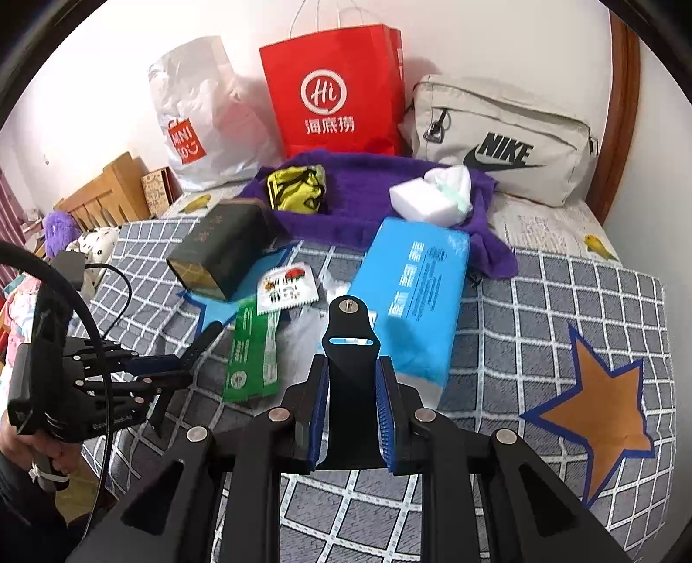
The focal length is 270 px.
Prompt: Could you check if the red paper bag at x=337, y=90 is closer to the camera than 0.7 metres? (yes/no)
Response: yes

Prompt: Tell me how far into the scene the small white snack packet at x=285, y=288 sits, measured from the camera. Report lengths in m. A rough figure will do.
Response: It's roughly 0.28 metres from the lens.

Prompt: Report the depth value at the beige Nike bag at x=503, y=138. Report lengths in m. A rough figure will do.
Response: 0.33 metres.

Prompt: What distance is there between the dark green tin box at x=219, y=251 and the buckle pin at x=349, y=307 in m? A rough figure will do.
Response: Estimated: 0.19 metres.

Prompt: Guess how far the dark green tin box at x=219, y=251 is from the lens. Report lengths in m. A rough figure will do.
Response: Its depth is about 0.27 metres.

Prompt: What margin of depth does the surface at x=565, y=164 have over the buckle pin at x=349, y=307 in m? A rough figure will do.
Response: Roughly 0.17 metres farther from the camera.

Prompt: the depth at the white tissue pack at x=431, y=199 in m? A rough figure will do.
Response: It's roughly 0.30 metres from the lens.

